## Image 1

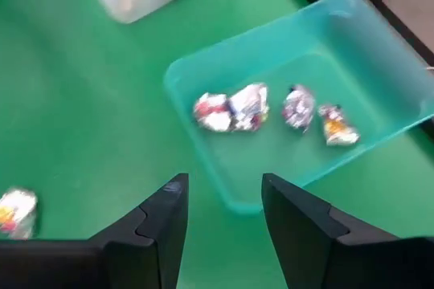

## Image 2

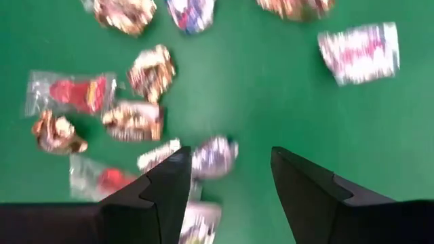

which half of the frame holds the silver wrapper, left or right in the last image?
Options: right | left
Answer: right
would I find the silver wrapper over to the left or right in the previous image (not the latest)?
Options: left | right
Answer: right
